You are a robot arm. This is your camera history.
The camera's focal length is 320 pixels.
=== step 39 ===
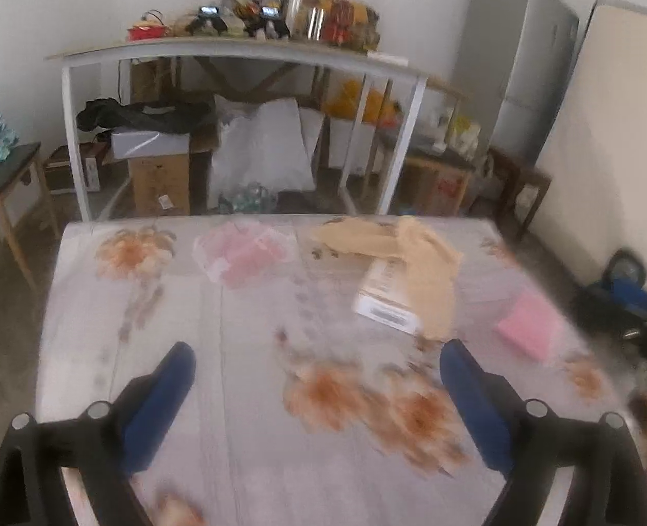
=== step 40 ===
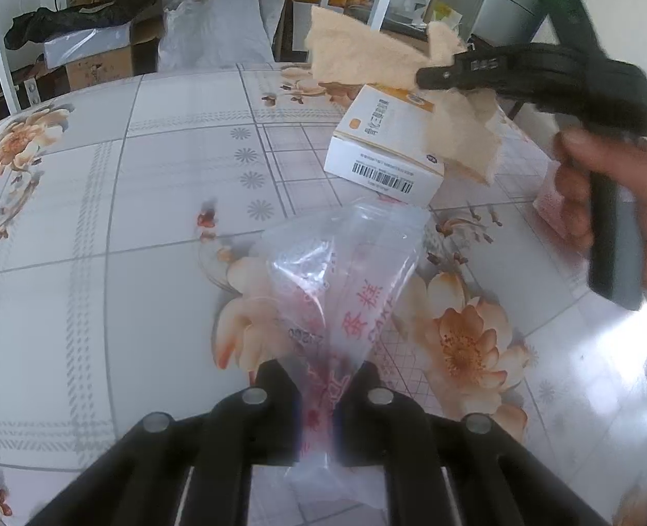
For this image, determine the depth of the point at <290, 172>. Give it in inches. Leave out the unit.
7.6
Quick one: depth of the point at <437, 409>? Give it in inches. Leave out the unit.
5.0
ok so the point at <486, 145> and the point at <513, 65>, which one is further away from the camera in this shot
point at <486, 145>
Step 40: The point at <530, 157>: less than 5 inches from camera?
No
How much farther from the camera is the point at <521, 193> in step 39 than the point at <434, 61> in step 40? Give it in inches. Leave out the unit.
48.7
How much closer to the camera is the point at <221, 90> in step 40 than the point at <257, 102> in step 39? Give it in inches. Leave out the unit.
44.8
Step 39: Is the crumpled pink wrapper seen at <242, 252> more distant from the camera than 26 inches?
No
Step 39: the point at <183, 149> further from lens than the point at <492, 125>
No
